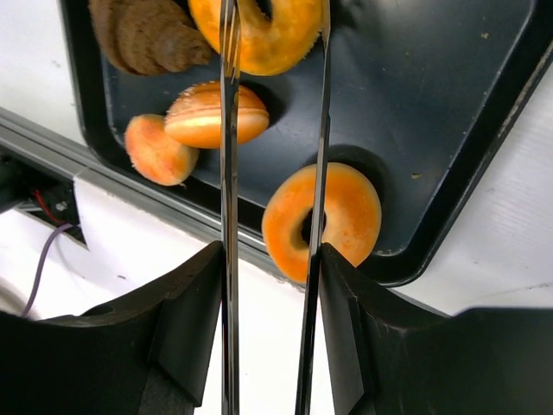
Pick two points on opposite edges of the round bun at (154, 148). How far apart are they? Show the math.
Physical size: about 6.8 cm
Edges: (128, 124), (187, 178)
Size in the image = sqrt((187 - 128)^2 + (178 - 124)^2) = 80 px
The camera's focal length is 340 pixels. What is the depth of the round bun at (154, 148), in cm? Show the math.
Depth = focal length * physical size / size in the image = 340 * 6.8 / 80 = 28.9 cm
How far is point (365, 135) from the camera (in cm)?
24.4
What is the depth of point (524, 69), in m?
0.179
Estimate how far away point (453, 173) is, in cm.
22.9
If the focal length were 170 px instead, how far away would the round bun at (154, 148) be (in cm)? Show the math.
Depth = focal length * physical size / size in the image = 170 * 6.8 / 80 = 14.4 cm
